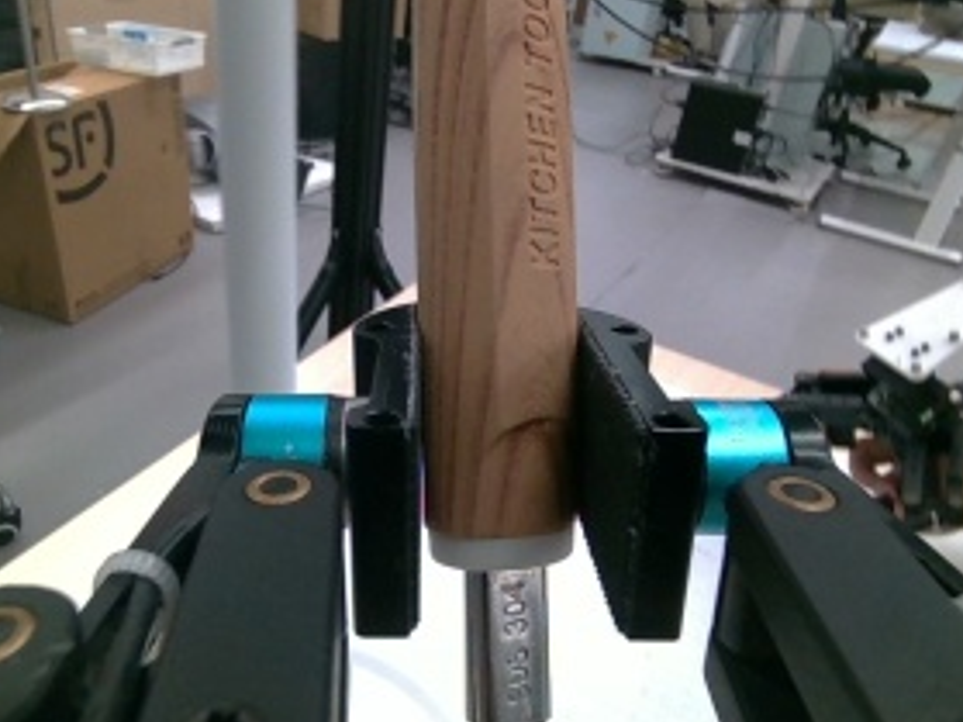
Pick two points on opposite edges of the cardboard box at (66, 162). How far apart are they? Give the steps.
Physical size ≈ 59.8 cm
Endpoints: (18, 72), (133, 284)
Size in the image = √((133 - 18)² + (284 - 72)²) = 241 px
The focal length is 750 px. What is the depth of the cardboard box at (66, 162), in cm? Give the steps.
Distance from the camera = focal length · physical size / size in the image = 750 · 59.8 / 241 = 186.1 cm
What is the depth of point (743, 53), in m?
3.719
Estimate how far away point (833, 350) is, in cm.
244.2
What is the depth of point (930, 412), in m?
0.481
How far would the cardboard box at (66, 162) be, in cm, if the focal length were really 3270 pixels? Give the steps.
Distance from the camera = focal length · physical size / size in the image = 3270 · 59.8 / 241 = 811.4 cm
